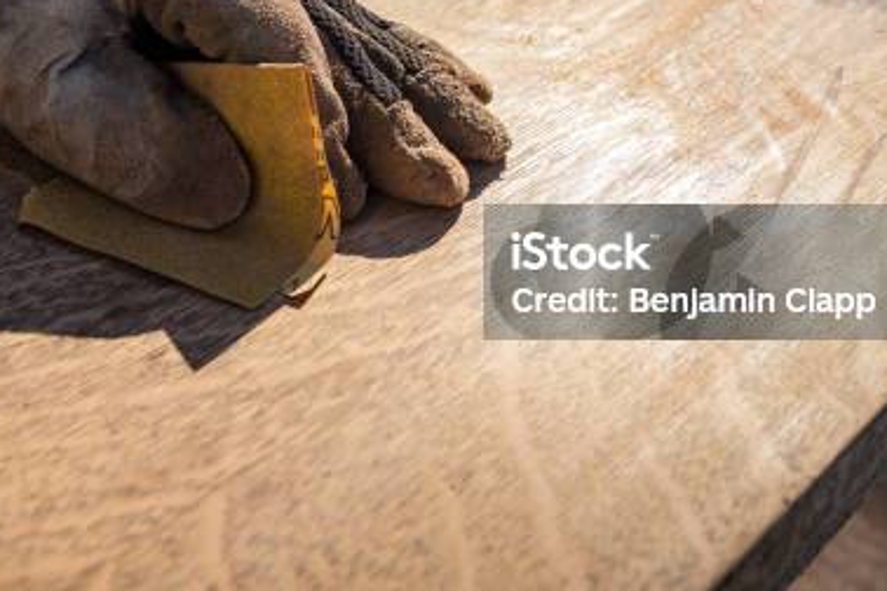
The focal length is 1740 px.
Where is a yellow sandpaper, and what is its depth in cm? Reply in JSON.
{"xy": [263, 223], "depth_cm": 50.1}
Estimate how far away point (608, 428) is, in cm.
44.3
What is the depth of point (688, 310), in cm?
47.8
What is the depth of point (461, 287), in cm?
48.8
